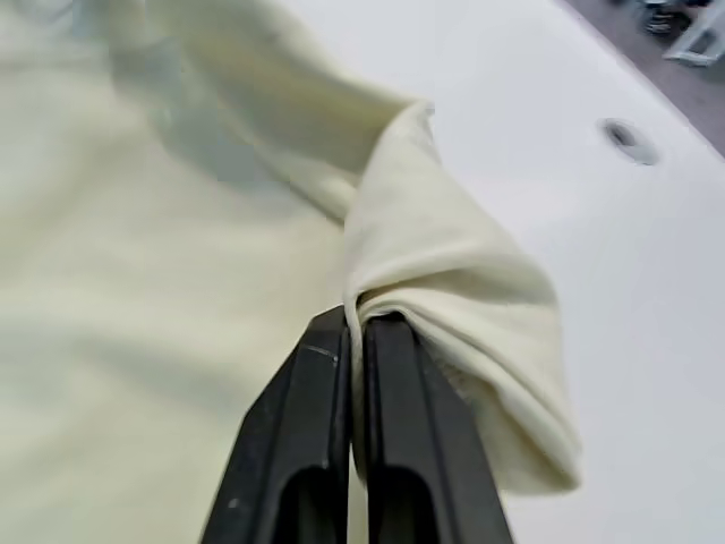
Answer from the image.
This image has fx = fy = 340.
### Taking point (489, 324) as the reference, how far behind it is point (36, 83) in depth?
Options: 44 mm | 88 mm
88 mm

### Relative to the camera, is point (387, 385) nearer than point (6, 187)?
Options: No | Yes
Yes

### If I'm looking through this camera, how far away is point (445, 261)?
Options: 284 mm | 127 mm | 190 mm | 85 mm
85 mm

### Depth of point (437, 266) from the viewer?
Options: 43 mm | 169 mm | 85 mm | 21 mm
85 mm

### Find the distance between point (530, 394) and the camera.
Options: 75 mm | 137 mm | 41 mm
75 mm

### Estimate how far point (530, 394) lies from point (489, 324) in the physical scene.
17 mm

